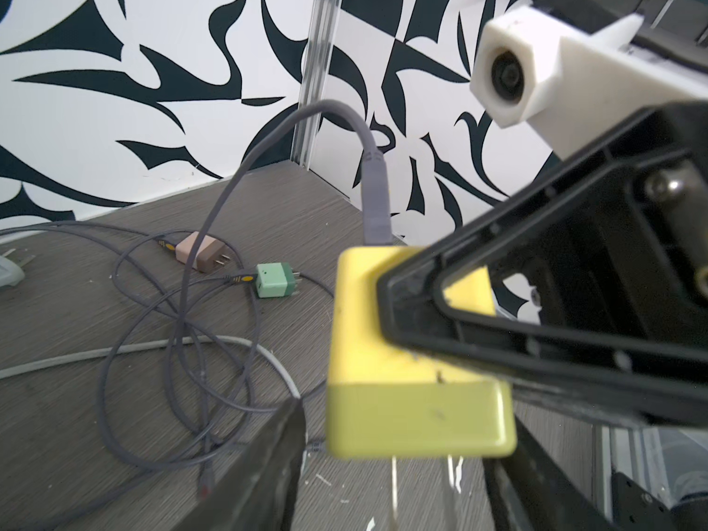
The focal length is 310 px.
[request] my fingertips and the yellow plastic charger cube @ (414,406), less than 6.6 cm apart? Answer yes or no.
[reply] Yes.
